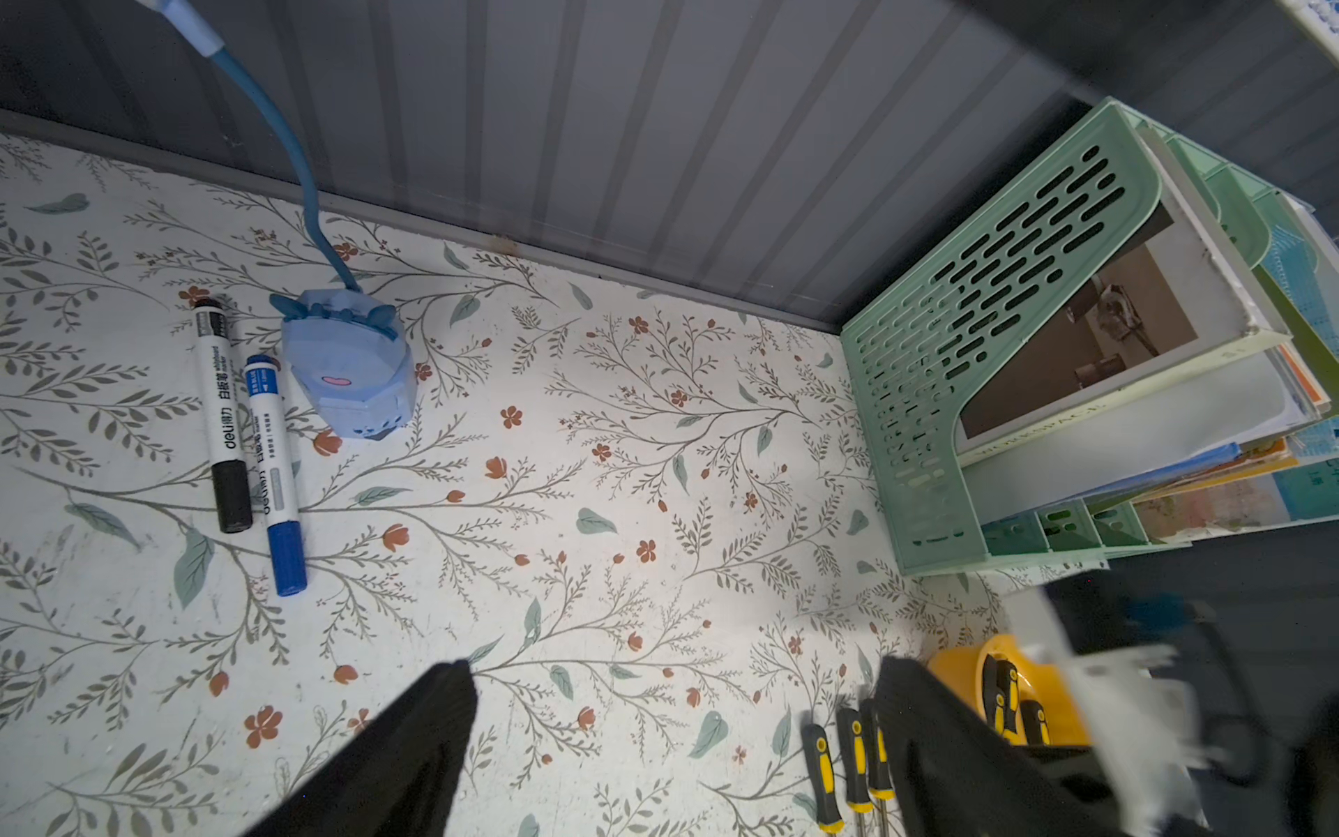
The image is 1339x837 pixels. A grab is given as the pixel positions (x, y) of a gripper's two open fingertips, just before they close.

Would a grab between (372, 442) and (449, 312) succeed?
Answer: No

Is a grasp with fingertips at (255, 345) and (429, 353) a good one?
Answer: Yes

